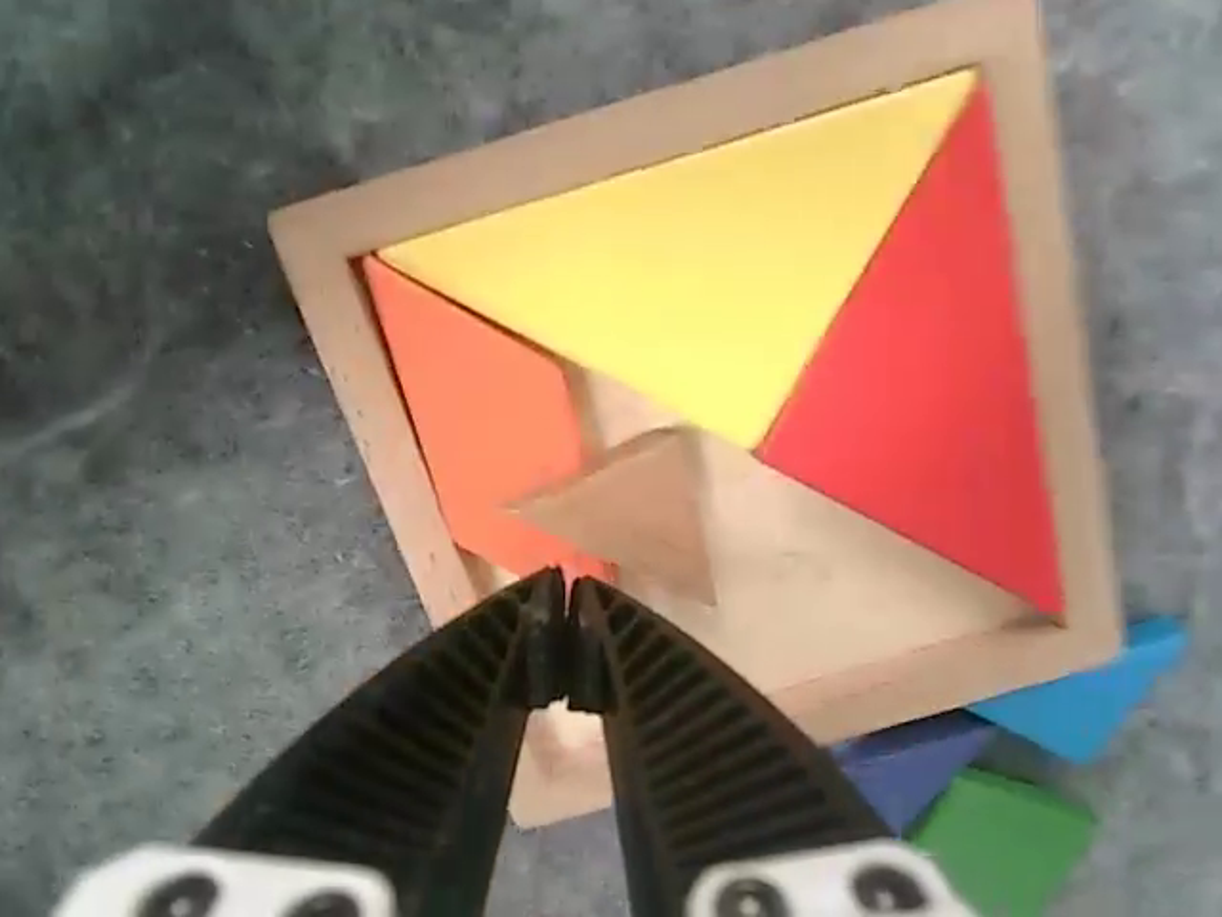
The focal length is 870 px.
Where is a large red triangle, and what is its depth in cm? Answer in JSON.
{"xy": [936, 363], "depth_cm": 14.4}
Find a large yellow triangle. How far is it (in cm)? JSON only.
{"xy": [686, 249], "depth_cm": 13.6}
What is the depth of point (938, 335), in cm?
14.2
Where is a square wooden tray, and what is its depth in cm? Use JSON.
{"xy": [337, 249], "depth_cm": 13.4}
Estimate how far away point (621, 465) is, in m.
0.144
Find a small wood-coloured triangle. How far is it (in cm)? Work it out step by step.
Location: (638, 512)
Opposite edges: (609, 561), (668, 428)
Span in the image = sqrt((668 - 609)**2 + (561 - 428)**2) = 145 px
Physical span ~ 2.5 cm
Depth = focal length * physical span / span in the image = 870 * 2.5 / 145 = 15.0 cm
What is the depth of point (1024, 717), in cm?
17.0
